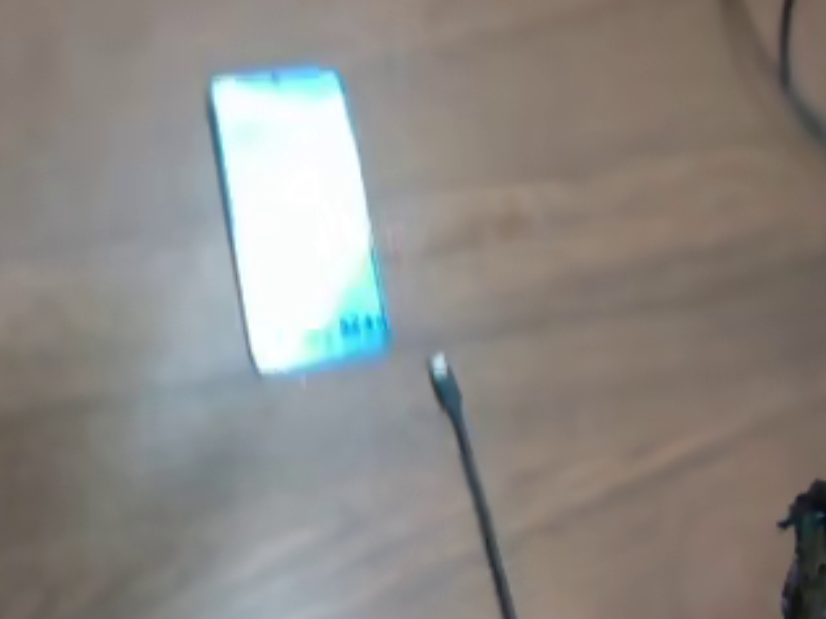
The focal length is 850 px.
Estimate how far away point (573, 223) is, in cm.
50.4
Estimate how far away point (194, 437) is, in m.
0.441
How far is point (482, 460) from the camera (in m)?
0.472
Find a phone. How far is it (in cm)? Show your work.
Pixel: (294, 186)
Endpoints: (271, 71), (324, 364)
Span in the image = √((324 − 271)² + (364 − 71)²) = 298 px
Actual span ≈ 16.4 cm
Distance = focal length × actual span ÷ span in the image = 850 × 16.4 ÷ 298 = 46.8 cm
